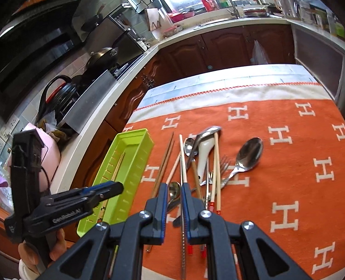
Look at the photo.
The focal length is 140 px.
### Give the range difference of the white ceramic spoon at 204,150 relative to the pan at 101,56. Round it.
My estimate is -0.41 m.

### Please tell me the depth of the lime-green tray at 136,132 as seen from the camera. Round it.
It's about 0.35 m away.

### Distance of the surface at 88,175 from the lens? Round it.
Around 0.43 m.

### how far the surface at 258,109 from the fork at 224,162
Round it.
approx 0.15 m

